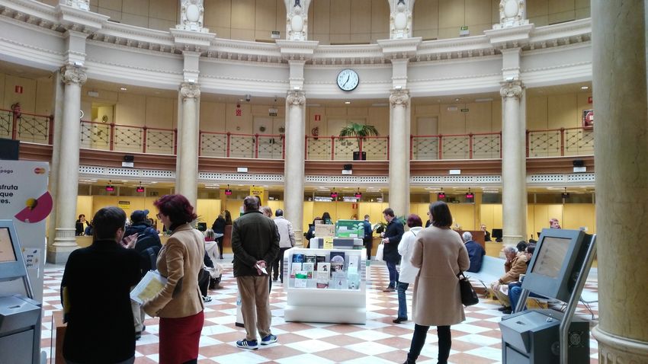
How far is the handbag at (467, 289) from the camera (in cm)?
503.0
